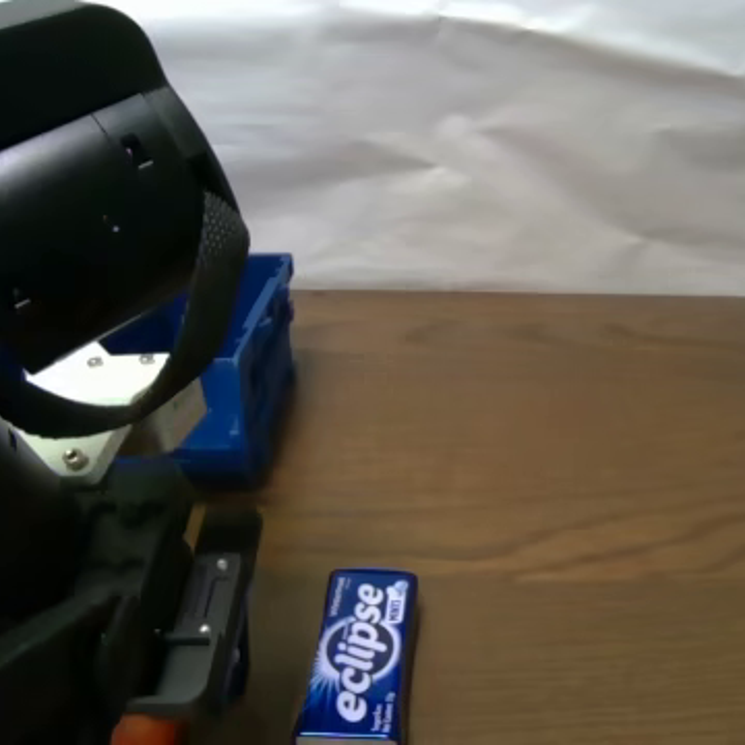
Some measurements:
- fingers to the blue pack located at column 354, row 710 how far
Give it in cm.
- 17.2 cm
